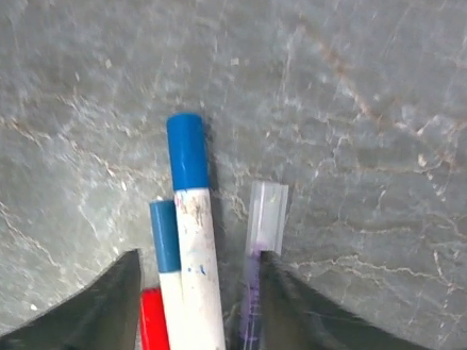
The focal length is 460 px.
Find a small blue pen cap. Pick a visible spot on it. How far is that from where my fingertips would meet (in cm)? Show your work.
Where the fingertips would meet: at (200, 259), depth ≈ 15.0 cm
Small blue pen cap: at (183, 123), depth ≈ 18.7 cm
Forward = object depth - fingertip depth = 18.7 - 15.0 = 3.7 cm
Right of the fingertips ≈ -0.7 cm
Down from the fingertips ≈ -5.1 cm
Total distance = √(forward² + right² + down²) = √(3.7² + (-0.7)² + (-5.1)²) = 6.3 cm
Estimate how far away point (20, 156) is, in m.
0.215
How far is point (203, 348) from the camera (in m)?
0.186
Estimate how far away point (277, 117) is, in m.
0.193
